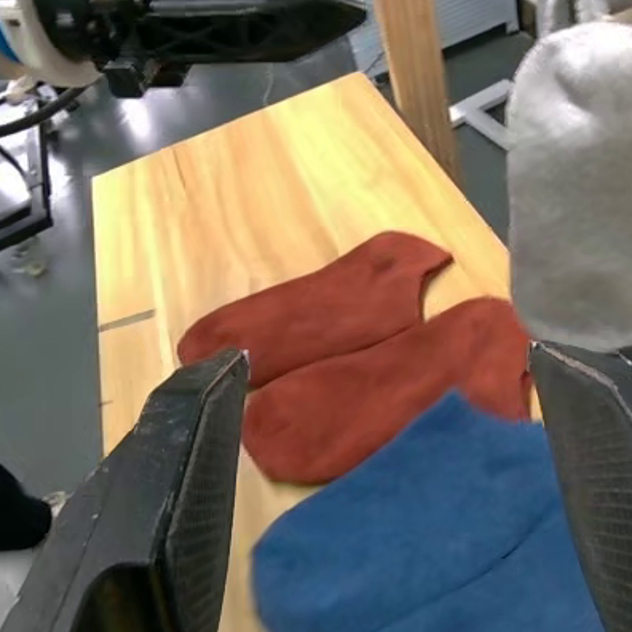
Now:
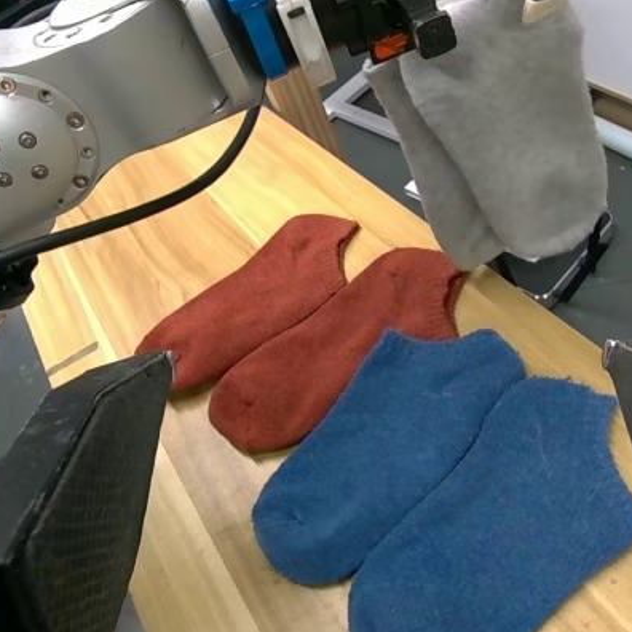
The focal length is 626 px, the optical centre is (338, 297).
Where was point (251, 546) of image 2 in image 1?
[242, 585]
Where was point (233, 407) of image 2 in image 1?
[266, 424]
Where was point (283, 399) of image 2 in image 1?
[319, 432]
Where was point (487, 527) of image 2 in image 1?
out of view
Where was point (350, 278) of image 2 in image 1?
[427, 316]
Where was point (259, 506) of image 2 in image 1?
[262, 544]
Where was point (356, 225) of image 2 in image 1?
[450, 258]
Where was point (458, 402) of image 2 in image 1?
[509, 498]
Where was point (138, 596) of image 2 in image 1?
hidden
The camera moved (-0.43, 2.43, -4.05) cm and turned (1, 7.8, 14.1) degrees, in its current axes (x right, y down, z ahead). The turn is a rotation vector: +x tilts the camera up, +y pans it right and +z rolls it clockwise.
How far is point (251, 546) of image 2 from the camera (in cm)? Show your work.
Match in image 1: (242, 585)
Lens distortion: small
With the camera's turn undone = (242, 585) rotated by (-1, -7.8, -14.1) degrees = (230, 631)
Shift in y = 631 − 546 = 85 px
Pixels from centre = 631 − 297 = 334 px
Depth = (focal length × move down − pixels from centre × move ahead) ÷ shift = (626 × 2.43 − 334 × (-4.05)) ÷ 85 = (1521.18 − (-1352.7)) ÷ 85 = 2873.88 ÷ 85 = 33.8 cm
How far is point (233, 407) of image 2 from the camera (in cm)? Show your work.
Match in image 1: (266, 424)
Lens distortion: small
With the camera's turn undone = (266, 424) rotated by (-1, -7.8, -14.1) degrees = (214, 463)
Shift in y = 463 − 407 = 56 px
Pixels from centre = 463 − 297 = 166 px
Depth = (focal length × move down − pixels from centre × move ahead) ÷ shift = (626 × 2.43 − 166 × (-4.05)) ÷ 56 = (1521.18 − (-672.3)) ÷ 56 = 2193.48 ÷ 56 = 39.2 cm
